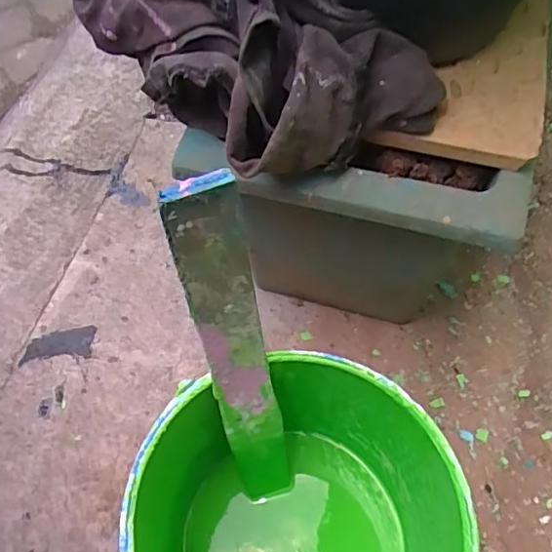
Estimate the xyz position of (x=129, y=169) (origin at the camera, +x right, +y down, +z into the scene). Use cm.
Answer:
(-18.2, -13.2, 69.5)

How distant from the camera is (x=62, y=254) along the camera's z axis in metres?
0.636

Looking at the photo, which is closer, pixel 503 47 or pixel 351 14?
pixel 351 14

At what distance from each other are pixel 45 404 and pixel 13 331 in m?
0.098

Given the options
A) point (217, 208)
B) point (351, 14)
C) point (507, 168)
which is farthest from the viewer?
point (507, 168)

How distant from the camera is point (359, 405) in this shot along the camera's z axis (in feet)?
1.324

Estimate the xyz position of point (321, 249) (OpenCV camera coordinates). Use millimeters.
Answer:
(39, -24, 503)

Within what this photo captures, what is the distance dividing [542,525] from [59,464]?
1.349 ft

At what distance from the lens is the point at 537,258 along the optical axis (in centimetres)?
60.6

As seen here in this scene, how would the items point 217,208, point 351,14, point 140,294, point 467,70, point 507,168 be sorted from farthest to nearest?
point 140,294 → point 467,70 → point 507,168 → point 351,14 → point 217,208

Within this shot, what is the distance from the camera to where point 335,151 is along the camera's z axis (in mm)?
348

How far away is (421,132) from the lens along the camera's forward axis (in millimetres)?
371

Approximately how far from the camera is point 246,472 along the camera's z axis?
44.3 cm

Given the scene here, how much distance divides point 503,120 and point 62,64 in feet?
2.458

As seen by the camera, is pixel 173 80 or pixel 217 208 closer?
pixel 217 208

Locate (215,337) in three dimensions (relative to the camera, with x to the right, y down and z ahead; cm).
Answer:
(-3.1, 3.2, 29.3)

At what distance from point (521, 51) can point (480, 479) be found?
34.5 centimetres

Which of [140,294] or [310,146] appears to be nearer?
[310,146]

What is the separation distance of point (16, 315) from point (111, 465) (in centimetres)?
20.7

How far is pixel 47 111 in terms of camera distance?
2.682 feet

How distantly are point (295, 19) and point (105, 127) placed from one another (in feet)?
1.605

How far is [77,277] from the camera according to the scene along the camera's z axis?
61.5 cm

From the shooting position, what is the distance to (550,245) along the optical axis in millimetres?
615
